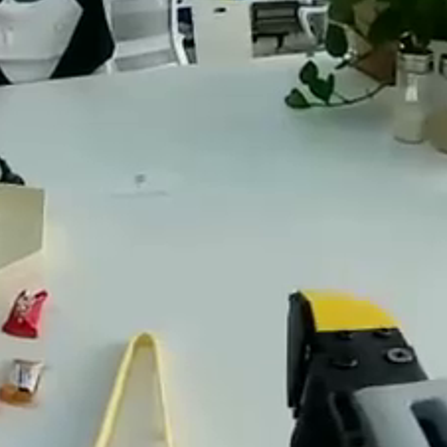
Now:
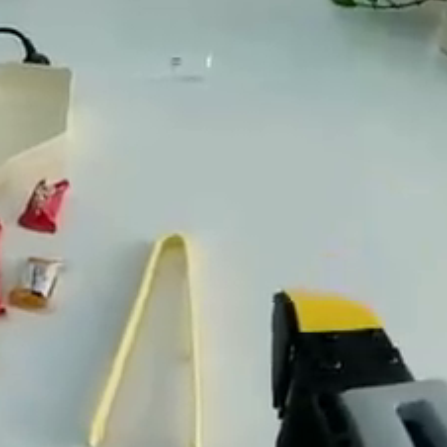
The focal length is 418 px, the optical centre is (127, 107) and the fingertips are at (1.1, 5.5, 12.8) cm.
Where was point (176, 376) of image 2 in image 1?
out of view
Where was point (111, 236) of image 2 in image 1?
[87, 341]
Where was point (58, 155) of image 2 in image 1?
[35, 269]
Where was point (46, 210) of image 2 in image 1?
[28, 318]
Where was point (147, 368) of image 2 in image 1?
out of view
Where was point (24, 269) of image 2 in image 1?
[11, 369]
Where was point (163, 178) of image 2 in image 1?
[132, 287]
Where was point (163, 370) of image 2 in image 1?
out of view
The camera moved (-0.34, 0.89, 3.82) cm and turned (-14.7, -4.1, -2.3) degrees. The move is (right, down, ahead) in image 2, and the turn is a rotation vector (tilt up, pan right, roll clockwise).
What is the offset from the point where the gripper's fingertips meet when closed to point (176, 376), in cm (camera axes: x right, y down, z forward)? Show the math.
In image 1: out of view, so can't triangulate
Depth ≈ 18.0 cm
Right of the camera ≈ 2.5 cm
Down from the camera ≈ 13.8 cm
From the fingertips = (right, down, depth) - fingertips = (2.5, 13.8, 18.0) - (1.1, 5.5, 12.8) = (1.4, 8.3, 5.2) cm
Would the fingertips close on that exact spot? no
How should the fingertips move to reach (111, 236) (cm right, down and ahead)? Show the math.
In image 1: (87, 341)
Lens distortion: too large to triangulate
Depth ≈ 27.0 cm
Right of the camera ≈ -1.0 cm
Down from the camera ≈ 8.6 cm
From the fingertips = (right, down, depth) - fingertips = (-1.0, 8.6, 27.0) - (1.1, 5.5, 12.8) = (-2.1, 3.1, 14.2) cm
Would the fingertips close on that exact spot? no
